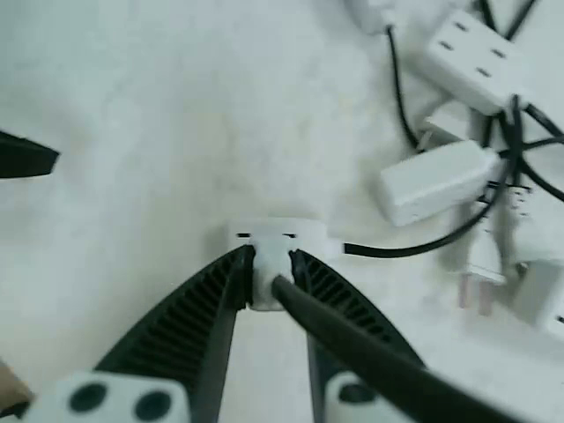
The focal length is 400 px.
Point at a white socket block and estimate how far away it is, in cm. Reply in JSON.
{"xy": [469, 59], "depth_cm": 19.3}
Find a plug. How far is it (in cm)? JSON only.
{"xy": [373, 15], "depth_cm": 23.9}
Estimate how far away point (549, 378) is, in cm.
18.5
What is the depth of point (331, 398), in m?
0.07
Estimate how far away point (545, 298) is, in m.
0.17
